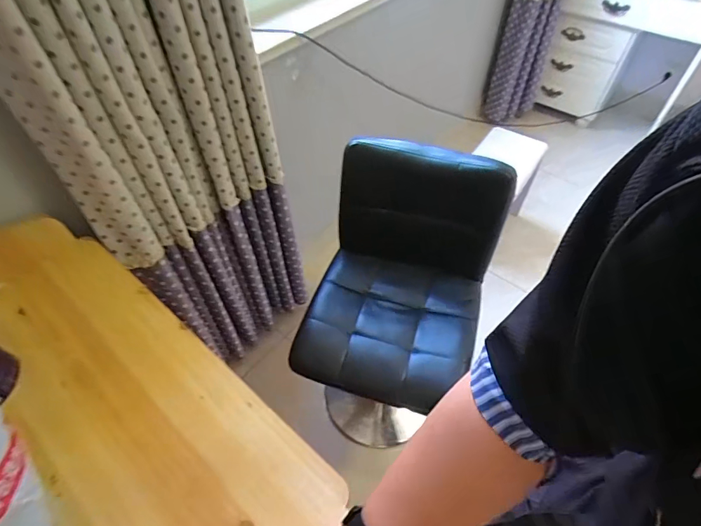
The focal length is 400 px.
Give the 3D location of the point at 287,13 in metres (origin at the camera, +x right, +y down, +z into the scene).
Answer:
(-0.222, -0.888, 1.427)

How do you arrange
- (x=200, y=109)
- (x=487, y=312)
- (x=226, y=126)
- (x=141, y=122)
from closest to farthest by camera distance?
(x=141, y=122), (x=200, y=109), (x=226, y=126), (x=487, y=312)

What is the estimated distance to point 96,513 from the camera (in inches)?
22.01

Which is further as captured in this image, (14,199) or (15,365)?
(14,199)

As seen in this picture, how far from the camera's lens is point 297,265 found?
1.46 metres

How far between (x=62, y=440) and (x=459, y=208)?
947mm

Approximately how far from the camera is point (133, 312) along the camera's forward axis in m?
0.78

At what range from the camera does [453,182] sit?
1.03 metres

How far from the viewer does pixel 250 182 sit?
43.74 inches

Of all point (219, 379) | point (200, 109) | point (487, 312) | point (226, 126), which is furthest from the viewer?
point (487, 312)

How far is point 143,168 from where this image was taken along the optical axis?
2.719ft

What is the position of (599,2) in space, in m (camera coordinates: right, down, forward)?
(1.305, -1.365, 2.102)

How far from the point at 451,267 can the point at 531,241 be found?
3.499 ft

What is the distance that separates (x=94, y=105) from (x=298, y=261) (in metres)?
0.84

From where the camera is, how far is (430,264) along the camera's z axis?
1.16 m

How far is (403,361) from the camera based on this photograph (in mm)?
994

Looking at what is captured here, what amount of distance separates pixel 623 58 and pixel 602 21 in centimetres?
24.6

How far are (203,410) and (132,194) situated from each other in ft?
1.61

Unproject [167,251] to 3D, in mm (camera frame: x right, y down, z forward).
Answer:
(-464, -28, 1020)

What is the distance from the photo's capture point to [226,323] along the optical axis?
4.360 feet

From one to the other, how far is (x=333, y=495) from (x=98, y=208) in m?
0.72

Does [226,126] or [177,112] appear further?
[226,126]

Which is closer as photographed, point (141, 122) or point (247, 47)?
point (141, 122)
